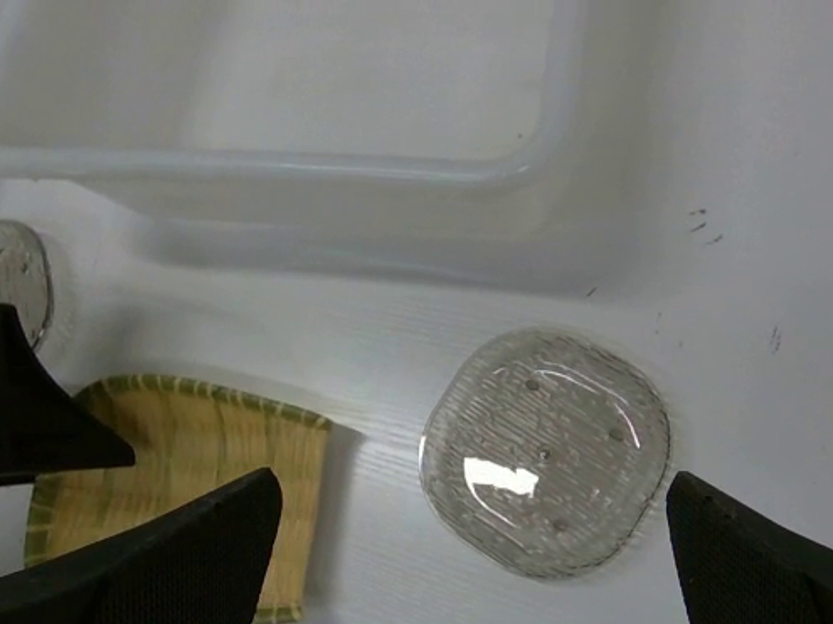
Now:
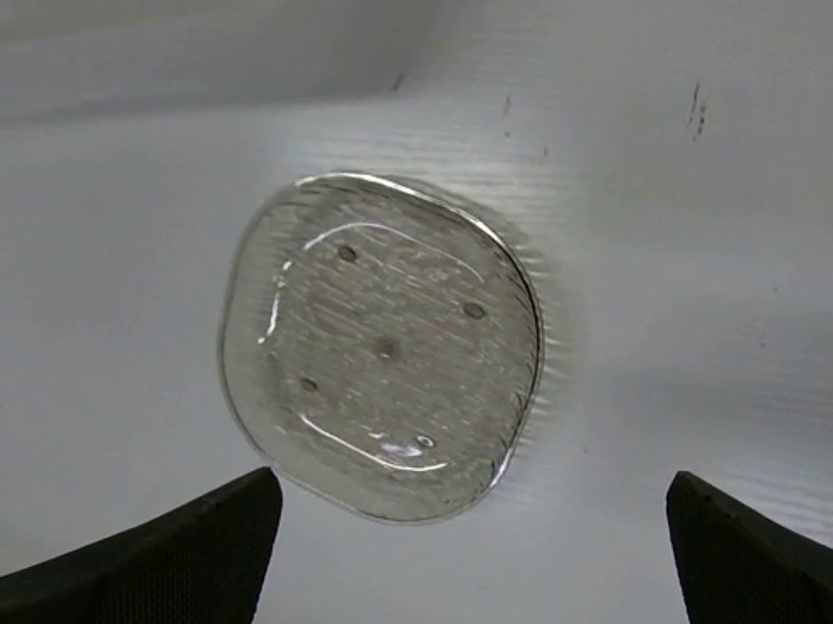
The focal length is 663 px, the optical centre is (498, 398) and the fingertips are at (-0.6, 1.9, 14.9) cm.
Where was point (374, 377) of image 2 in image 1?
[530, 472]
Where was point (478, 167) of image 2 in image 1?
[636, 347]
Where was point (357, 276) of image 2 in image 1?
[535, 401]
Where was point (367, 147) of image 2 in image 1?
[565, 322]
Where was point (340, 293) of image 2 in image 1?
[519, 411]
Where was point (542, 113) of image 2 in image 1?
[681, 324]
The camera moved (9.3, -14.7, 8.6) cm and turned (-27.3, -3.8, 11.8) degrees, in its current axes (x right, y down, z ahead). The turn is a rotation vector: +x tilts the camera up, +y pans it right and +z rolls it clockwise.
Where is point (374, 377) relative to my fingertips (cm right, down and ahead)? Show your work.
Match in image 1: (530, 472)
Lens distortion: small
Without the rotation = (530, 472) rotated by (27.3, 3.8, -11.8) degrees = (559, 132)
Parallax in y = 132 - 377 = -245 px
Pixels from centre = 132 - 398 = -266 px
Depth = (focal length * move down - pixels from centre * move ahead) / parallax = (663 * (-14.7) - (-266) * 8.6) / (-245) = (-9746.1 - (-2287.6)) / (-245) = -7458.5 / (-245) = 30.4 cm
Right of the camera = (x - centre x) * depth / focal length = (374 - 498) * 30.4 / 663 = -5.7 cm
Down from the camera = (y - centre y) * depth / focal length = (377 - 398) * 30.4 / 663 = -1.0 cm
Offset = (right, down, depth) - fingertips = (-5.7, -1.0, 30.4) - (-0.6, 1.9, 14.9) = (-5.1, -2.9, 15.5) cm
Would closing now pinch that exact spot? no
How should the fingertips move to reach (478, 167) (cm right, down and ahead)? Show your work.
Match in image 1: (636, 347)
Lens distortion: small
Without the rotation = (636, 347) rotated by (27.3, 3.8, -11.8) degrees = (660, -55)
Parallax in y = -55 - 167 = -222 px
Pixels from centre = -55 - 398 = -453 px
Depth = (focal length * move down - pixels from centre * move ahead) / parallax = (663 * (-14.7) - (-453) * 8.6) / (-222) = (-9746.1 - (-3895.8)) / (-222) = -5850.3 / (-222) = 26.4 cm
Right of the camera = (x - centre x) * depth / focal length = (478 - 498) * 26.4 / 663 = -0.8 cm
Down from the camera = (y - centre y) * depth / focal length = (167 - 398) * 26.4 / 663 = -9.2 cm
Offset = (right, down, depth) - fingertips = (-0.8, -9.2, 26.4) - (-0.6, 1.9, 14.9) = (-0.2, -11.1, 11.5) cm
Would closing now pinch that exact spot? no
